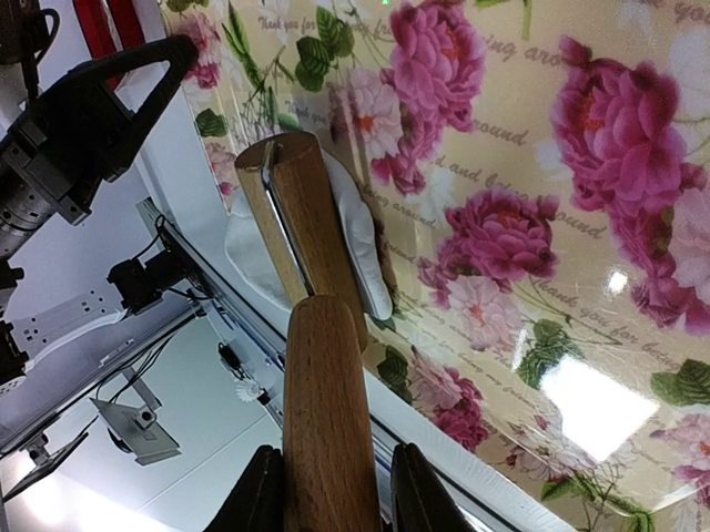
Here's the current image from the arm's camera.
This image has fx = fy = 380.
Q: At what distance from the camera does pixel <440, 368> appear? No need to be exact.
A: Estimated at 17 centimeters.
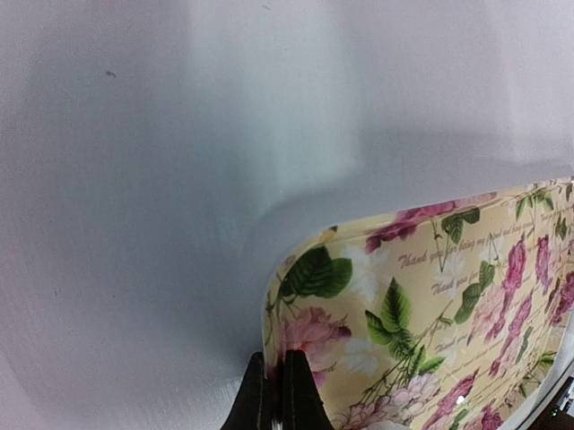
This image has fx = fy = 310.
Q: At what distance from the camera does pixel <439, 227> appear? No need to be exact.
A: Estimated at 11 centimeters.
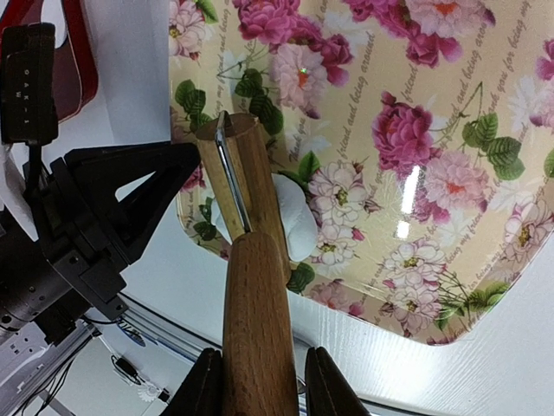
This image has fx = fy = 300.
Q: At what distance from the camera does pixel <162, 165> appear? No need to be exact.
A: Estimated at 16 centimeters.
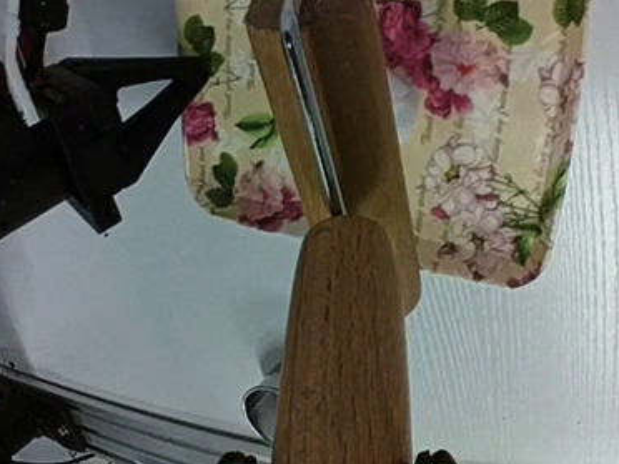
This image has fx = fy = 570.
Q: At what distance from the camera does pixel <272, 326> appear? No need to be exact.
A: Estimated at 39 centimeters.
